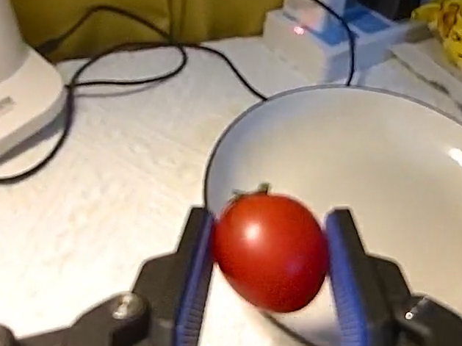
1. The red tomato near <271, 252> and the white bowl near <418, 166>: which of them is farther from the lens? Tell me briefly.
The white bowl, by depth.
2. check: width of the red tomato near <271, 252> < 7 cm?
Yes
